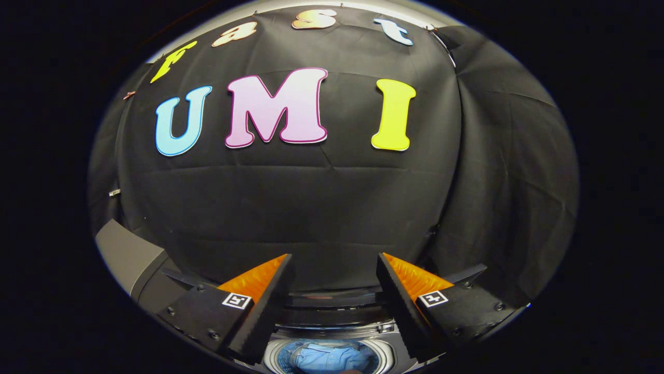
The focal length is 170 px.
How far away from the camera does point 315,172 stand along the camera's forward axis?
53.3cm

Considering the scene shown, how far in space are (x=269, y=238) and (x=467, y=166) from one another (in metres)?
0.849

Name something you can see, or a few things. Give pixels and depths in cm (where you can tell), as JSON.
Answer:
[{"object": "washing machine", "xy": [332, 332]}, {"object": "blue garment", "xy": [327, 358]}, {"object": "grey slab", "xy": [127, 254]}, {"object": "black cloth wall", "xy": [290, 208], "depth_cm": 55.7}]

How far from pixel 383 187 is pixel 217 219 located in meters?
0.657

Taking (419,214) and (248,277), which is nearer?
(248,277)

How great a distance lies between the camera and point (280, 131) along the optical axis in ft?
1.570

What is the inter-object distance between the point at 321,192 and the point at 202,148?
501mm

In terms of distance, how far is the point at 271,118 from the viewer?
0.461m

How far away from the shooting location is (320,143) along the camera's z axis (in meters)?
0.507

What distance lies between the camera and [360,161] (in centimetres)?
53.8

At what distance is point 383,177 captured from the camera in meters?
0.561

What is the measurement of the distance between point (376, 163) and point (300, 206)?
0.307m

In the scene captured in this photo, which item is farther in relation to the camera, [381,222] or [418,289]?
[381,222]

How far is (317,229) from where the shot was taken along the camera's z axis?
59.1 cm

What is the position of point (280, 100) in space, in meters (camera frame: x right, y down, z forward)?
(-0.181, -0.332, 0.444)

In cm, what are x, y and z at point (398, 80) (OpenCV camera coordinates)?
(22.5, -46.1, 45.2)

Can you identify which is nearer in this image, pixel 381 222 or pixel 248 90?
pixel 248 90

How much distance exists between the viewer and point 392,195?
585mm
